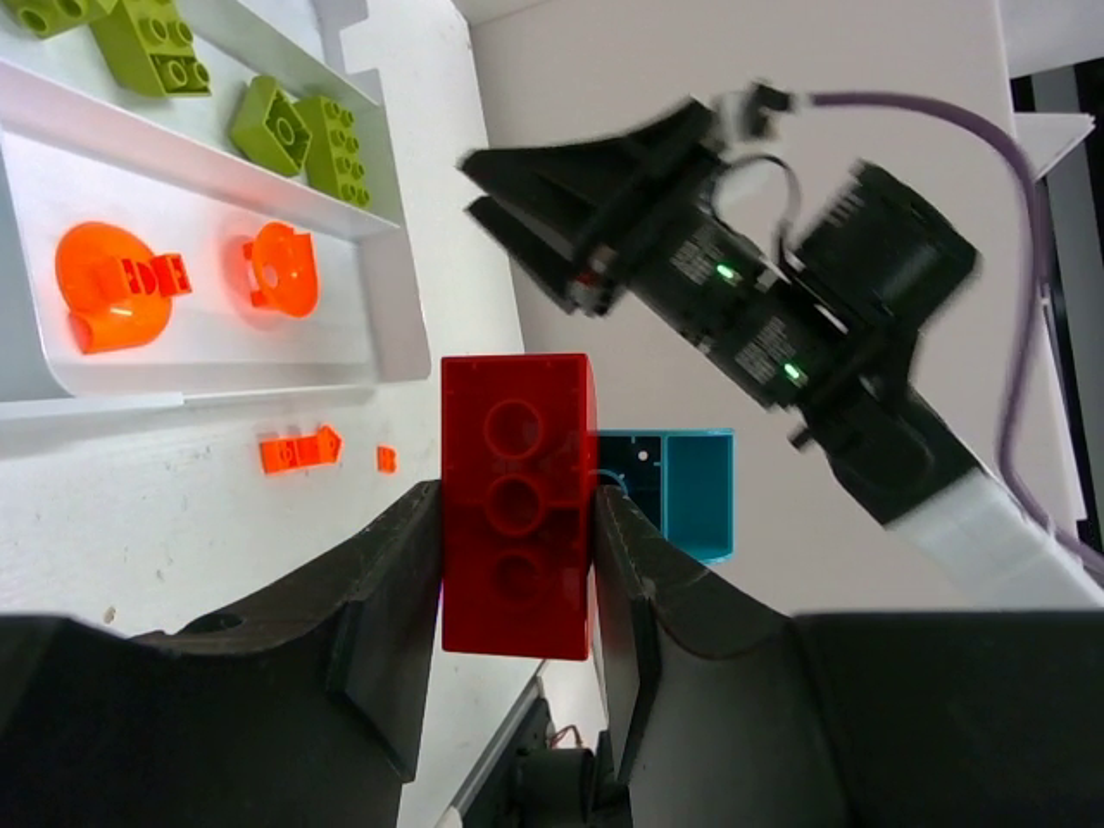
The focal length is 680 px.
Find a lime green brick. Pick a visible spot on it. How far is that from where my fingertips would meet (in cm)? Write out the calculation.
Where the fingertips would meet: pixel (528, 497), depth ≈ 14.9 cm
Lime green brick: pixel (144, 38), depth ≈ 26.2 cm
Forward = object depth - fingertip depth = 26.2 - 14.9 = 11.3 cm
Right of the fingertips ≈ -15.6 cm
Down from the fingertips ≈ -16.7 cm
Distance = √(forward² + right² + down²) = √(11.3² + (-15.6)² + (-16.7)²) = 25.5 cm
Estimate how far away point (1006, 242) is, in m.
0.699
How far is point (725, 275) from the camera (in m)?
0.337
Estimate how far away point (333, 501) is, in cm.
37.6
